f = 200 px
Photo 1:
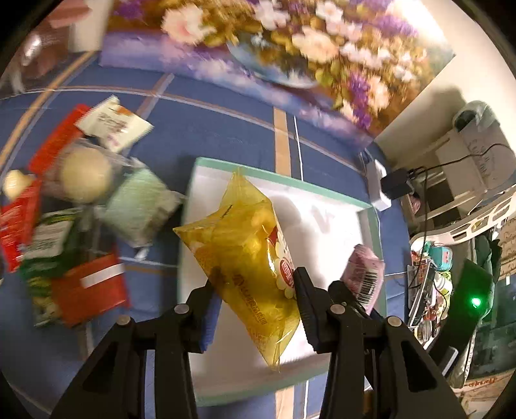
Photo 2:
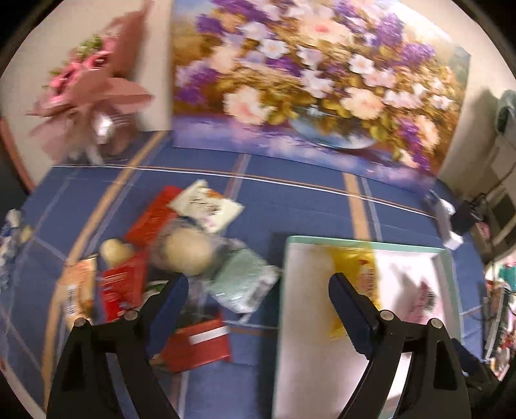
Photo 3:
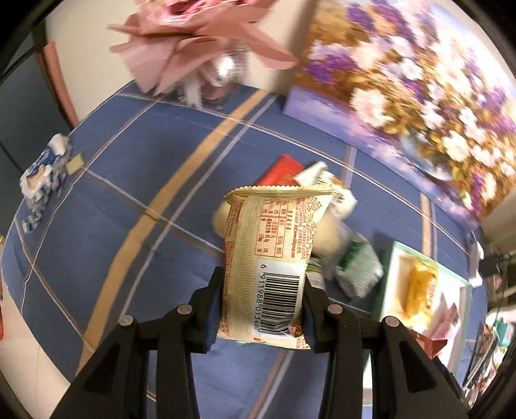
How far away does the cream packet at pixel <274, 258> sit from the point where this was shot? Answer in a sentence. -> Looking through the camera, the cream packet at pixel <274, 258> is about 3.5 in away.
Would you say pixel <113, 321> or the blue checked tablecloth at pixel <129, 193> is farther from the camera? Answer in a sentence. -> Measured from the camera, the farther of pixel <113, 321> and the blue checked tablecloth at pixel <129, 193> is the blue checked tablecloth at pixel <129, 193>.
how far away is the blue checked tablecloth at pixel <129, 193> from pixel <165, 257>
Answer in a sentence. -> The real-world distance between pixel <165, 257> and the blue checked tablecloth at pixel <129, 193> is approximately 4.7 in.
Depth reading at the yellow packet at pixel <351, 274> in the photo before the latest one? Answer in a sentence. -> Looking through the camera, the yellow packet at pixel <351, 274> in the photo before the latest one is about 7.3 in away.
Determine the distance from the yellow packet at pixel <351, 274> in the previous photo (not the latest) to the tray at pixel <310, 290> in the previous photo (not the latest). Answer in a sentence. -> The distance separating the yellow packet at pixel <351, 274> in the previous photo (not the latest) and the tray at pixel <310, 290> in the previous photo (not the latest) is roughly 2.2 in.
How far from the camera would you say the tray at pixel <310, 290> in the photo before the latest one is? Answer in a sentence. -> The tray at pixel <310, 290> in the photo before the latest one lies at roughly 8.6 in from the camera.
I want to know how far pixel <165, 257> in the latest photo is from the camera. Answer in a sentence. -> The scene depth at pixel <165, 257> in the latest photo is 8.6 in.
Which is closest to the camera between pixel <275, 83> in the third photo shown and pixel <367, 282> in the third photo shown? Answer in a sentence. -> Between pixel <275, 83> in the third photo shown and pixel <367, 282> in the third photo shown, the lens is nearest to pixel <367, 282> in the third photo shown.
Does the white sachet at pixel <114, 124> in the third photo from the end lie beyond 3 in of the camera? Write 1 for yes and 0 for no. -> 1
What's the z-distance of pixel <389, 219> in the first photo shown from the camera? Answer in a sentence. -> The z-distance from the camera to pixel <389, 219> in the first photo shown is 15.3 in.
